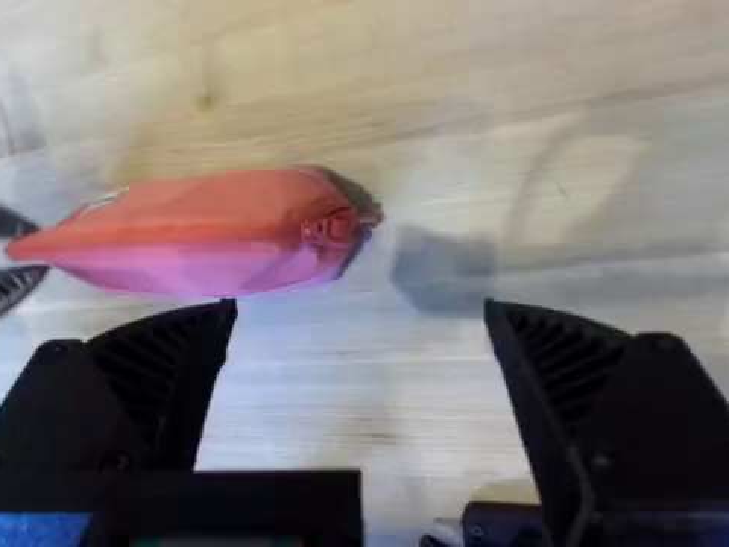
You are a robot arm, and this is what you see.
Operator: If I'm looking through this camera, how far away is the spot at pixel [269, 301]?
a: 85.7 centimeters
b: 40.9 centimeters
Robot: b: 40.9 centimeters
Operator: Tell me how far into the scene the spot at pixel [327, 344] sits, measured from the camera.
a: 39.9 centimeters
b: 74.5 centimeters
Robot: a: 39.9 centimeters
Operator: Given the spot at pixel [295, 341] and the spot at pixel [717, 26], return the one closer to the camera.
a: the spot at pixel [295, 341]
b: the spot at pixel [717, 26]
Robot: b: the spot at pixel [717, 26]
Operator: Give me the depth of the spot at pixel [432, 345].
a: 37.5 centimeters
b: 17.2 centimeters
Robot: a: 37.5 centimeters
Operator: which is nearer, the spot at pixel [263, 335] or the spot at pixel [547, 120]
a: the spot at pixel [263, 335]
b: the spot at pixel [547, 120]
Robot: b: the spot at pixel [547, 120]
